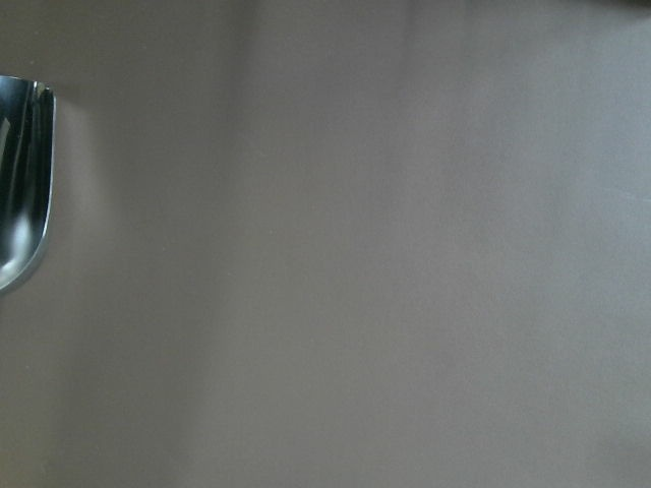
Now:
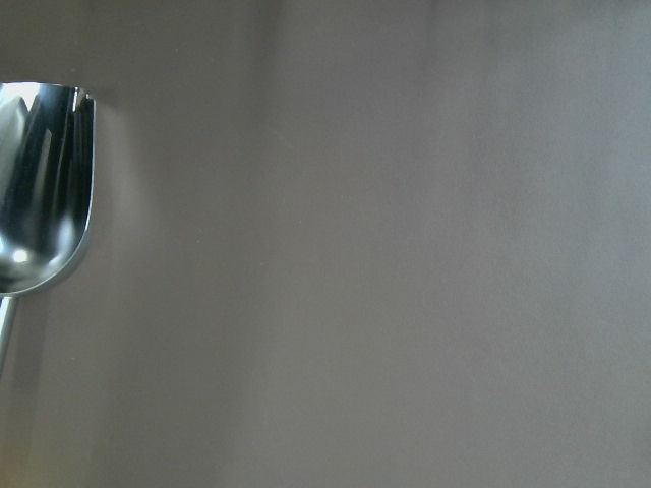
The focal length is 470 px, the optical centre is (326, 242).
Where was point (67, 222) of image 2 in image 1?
[23, 223]
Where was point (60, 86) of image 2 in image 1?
[18, 79]
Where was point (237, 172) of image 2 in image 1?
[206, 178]
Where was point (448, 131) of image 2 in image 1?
[421, 146]
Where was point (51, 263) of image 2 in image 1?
[5, 269]
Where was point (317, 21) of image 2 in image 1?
[294, 27]
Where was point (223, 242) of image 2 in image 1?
[189, 250]
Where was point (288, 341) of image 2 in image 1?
[254, 352]
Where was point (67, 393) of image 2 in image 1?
[20, 403]
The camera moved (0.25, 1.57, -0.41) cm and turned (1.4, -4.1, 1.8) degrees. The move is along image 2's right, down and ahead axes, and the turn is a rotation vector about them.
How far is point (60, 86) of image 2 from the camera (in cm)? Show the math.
In image 1: (18, 79)
Lens distortion: small
With the camera's turn undone = (18, 79) rotated by (-1.4, 4.1, -1.8) degrees = (62, 107)
Shift in y = 107 − 86 = 21 px
Pixels from centre = 107 − 242 = -135 px
Depth = (focal length × move down − pixels from centre × move ahead) / shift = (470 × 1.57 − (-135) × (-0.41)) / 21 = (737.9 − 55.35) / 21 = 682.55 / 21 = 32.5 cm
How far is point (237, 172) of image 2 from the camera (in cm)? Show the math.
In image 1: (206, 178)
Lens distortion: small
With the camera's turn undone = (206, 178) rotated by (-1.4, 4.1, -1.8) degrees = (240, 194)
Shift in y = 194 − 172 = 22 px
Pixels from centre = 194 − 242 = -48 px
Depth = (focal length × move down − pixels from centre × move ahead) / shift = (470 × 1.57 − (-48) × (-0.41)) / 22 = (737.9 − 19.68) / 22 = 718.22 / 22 = 32.6 cm
